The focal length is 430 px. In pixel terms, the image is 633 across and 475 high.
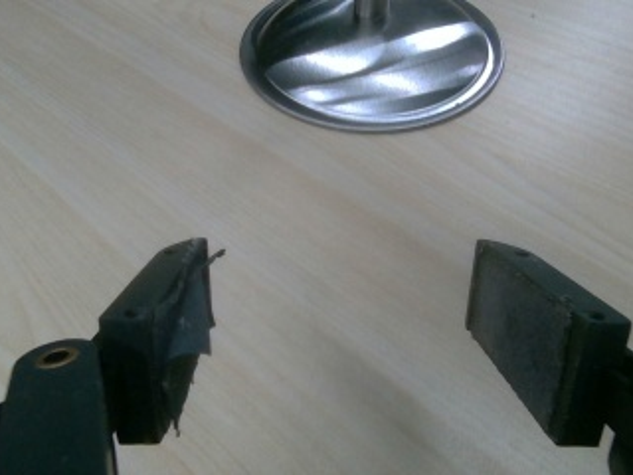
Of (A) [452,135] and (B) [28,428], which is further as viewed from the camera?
(A) [452,135]

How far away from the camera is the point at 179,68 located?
0.785 ft

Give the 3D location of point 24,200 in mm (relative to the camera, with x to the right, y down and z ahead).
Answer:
(-134, -17, 192)

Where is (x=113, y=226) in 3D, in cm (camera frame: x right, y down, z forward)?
(-8.8, -0.5, 18.3)

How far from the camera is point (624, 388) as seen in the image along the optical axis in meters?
0.067

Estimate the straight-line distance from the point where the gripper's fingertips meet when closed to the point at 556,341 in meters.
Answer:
0.054

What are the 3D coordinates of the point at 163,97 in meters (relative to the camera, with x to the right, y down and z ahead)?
(-0.082, -0.075, 0.226)

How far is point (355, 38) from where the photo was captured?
0.238 metres

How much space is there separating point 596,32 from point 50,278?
31.1 centimetres

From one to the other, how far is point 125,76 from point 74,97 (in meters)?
0.030

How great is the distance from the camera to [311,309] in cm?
16.2

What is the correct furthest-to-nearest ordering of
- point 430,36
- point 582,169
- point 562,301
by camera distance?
point 430,36 → point 582,169 → point 562,301

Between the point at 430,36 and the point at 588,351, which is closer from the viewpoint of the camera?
the point at 588,351

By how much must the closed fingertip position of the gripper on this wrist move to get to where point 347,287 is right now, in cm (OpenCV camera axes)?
(0.7, 1.3, 5.5)

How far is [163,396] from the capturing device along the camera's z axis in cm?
6.9

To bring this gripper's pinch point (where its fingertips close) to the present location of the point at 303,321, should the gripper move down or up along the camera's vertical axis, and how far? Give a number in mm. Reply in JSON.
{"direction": "down", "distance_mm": 25}

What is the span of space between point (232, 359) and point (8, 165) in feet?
0.501

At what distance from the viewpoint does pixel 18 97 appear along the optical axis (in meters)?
0.229

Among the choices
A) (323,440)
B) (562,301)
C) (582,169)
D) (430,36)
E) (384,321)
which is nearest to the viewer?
(562,301)

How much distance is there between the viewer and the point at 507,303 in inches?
3.42

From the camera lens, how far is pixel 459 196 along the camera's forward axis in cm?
18.9

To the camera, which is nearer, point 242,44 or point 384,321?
point 384,321

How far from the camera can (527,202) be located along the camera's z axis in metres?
0.187

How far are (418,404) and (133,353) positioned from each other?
0.352ft

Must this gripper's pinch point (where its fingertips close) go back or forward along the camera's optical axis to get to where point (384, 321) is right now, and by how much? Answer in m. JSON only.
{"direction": "forward", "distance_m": 0.047}

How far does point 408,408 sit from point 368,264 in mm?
55
